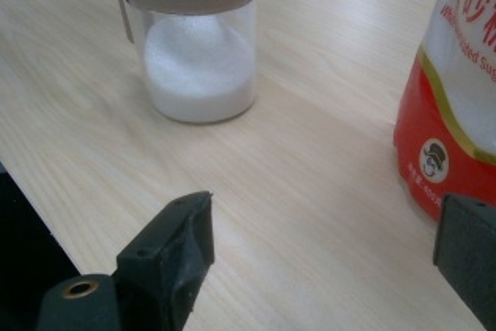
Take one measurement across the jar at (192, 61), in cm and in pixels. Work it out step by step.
True span ≈ 7.3 cm
Edges: (142, 61), (255, 61)
Span in pixels = 255 − 142 = 113 px
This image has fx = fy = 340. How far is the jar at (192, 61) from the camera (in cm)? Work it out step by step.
Depth = focal length × true span / span in pixels = 340 × 7.3 / 113 = 22.0 cm
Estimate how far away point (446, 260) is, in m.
0.094
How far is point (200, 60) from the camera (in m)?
0.208
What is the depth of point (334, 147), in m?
0.232
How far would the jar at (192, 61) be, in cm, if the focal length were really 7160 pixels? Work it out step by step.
Depth = focal length × true span / span in pixels = 7160 × 7.3 / 113 = 462.5 cm
